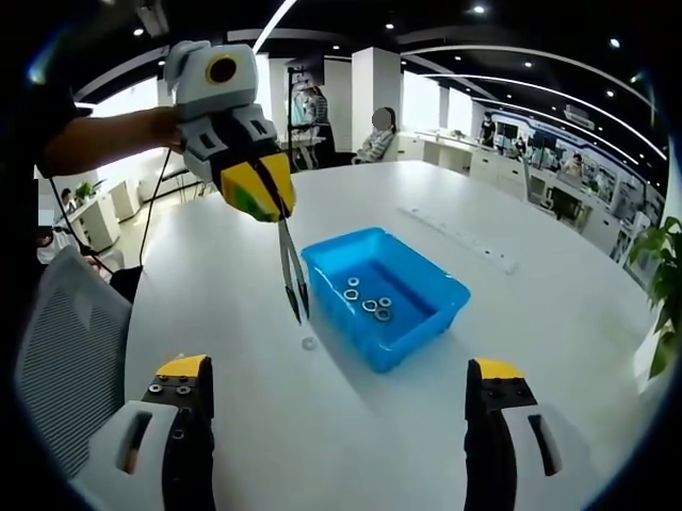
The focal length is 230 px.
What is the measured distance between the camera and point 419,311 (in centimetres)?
25.3

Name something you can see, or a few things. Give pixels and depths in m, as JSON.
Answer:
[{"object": "washers", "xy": [368, 305], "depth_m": 0.263}]

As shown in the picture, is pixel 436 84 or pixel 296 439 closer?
pixel 296 439

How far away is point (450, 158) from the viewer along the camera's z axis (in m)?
2.806

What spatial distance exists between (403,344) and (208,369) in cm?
13.7

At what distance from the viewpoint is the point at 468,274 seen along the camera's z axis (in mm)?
312

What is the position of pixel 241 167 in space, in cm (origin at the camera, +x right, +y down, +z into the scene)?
(-6.6, -6.1, 12.8)

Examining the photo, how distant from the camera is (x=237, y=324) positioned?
23.6 cm

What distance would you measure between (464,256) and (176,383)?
407 mm

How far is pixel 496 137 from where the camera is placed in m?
3.444

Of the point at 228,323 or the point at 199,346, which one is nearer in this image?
the point at 199,346

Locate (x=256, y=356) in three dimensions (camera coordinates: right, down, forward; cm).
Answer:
(-8.8, 9.8, 20.4)

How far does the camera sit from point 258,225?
44.2 centimetres

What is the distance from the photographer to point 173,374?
0.073 metres

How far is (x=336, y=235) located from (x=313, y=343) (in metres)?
0.225

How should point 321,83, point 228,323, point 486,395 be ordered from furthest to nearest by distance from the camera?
1. point 321,83
2. point 228,323
3. point 486,395

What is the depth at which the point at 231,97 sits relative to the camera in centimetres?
13.9

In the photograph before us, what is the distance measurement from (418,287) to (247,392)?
0.226 m
